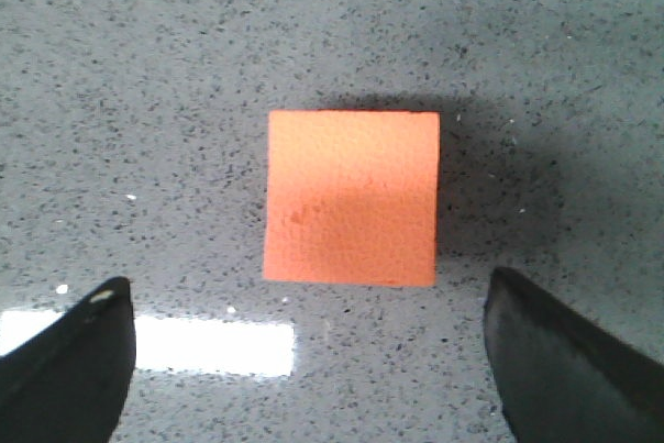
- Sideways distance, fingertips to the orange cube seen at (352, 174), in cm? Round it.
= right 1
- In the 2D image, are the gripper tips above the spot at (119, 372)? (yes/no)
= yes
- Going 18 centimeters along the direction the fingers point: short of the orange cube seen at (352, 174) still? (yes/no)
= no
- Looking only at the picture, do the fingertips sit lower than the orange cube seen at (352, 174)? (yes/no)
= yes
